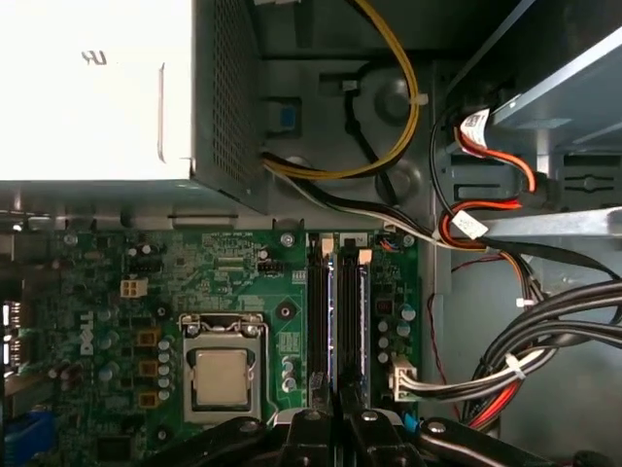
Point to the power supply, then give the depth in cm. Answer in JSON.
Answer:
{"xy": [98, 88], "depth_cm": 9.1}

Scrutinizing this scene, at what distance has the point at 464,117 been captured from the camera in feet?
0.60

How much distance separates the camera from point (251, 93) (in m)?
0.18

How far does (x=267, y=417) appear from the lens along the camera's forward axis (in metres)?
0.23

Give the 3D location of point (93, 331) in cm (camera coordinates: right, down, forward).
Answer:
(-13.2, 5.6, 23.3)

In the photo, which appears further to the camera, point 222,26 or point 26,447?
point 26,447

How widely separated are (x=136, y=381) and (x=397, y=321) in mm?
161

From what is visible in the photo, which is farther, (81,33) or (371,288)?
(371,288)

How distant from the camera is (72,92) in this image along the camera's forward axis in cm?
9.1

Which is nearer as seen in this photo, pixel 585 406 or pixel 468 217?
pixel 468 217

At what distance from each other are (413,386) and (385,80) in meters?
0.18

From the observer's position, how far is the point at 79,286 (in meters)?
0.23

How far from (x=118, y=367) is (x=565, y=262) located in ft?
0.81

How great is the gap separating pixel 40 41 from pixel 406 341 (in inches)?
8.33

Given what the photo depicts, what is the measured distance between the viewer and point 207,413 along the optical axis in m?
0.23

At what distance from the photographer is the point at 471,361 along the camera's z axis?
246 mm

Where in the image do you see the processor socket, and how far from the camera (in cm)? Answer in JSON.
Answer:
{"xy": [221, 377], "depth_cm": 22.6}

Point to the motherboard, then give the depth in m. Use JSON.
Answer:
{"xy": [108, 293], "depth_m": 0.233}

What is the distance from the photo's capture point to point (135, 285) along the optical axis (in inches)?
8.87

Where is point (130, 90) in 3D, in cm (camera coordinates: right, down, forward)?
(-4.2, -3.5, 9.1)
